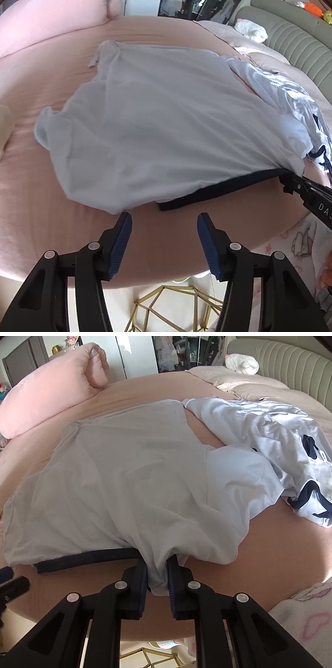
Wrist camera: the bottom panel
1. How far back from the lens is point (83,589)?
Roughly 142 millimetres from the viewpoint.
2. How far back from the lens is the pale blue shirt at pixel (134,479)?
Roughly 195 millimetres from the viewpoint.
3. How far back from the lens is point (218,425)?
Roughly 289 millimetres from the viewpoint.
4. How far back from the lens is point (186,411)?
Roughly 364 millimetres from the viewpoint.
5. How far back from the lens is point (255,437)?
Roughly 215 millimetres from the viewpoint.
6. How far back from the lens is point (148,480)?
Roughly 190 millimetres from the viewpoint.
